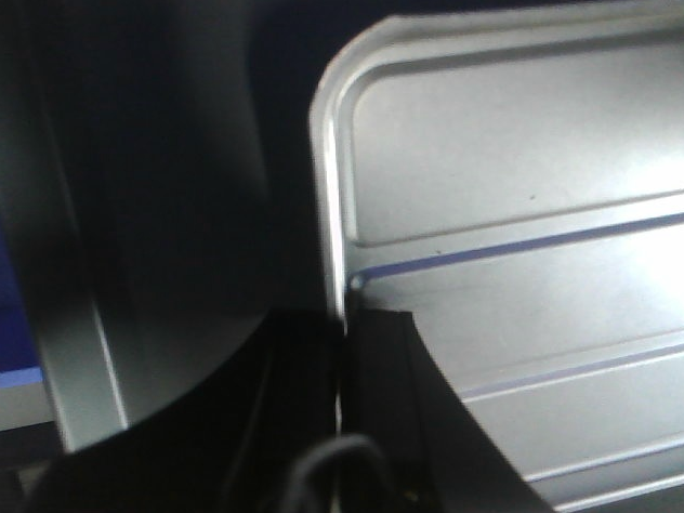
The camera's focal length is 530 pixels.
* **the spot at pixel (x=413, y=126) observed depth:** 5 inches
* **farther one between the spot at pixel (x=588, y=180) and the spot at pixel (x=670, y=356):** The spot at pixel (x=670, y=356)
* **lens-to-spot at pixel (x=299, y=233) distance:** 5 inches
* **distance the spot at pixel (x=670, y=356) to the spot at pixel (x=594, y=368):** 1 inch
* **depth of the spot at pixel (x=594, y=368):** 6 inches
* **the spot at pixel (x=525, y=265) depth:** 5 inches
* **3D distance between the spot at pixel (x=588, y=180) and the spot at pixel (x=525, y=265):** 1 inch
